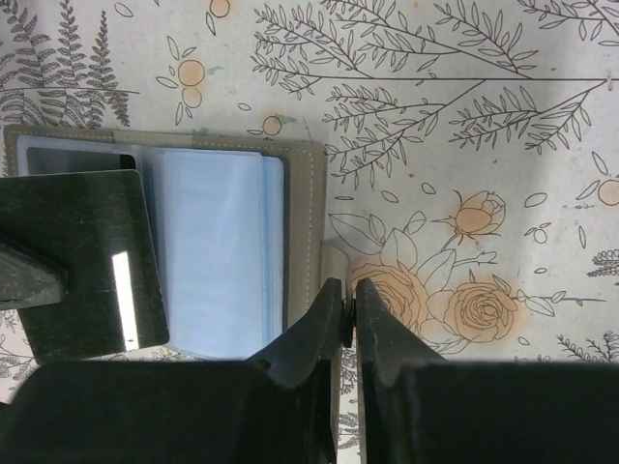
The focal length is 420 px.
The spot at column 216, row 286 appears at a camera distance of 0.189 meters.
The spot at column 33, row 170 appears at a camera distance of 0.213 meters.
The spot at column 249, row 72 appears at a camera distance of 0.175 meters.
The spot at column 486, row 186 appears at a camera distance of 0.152 meters.
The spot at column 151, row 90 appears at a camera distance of 0.192 meters.
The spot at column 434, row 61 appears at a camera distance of 0.150 meters.
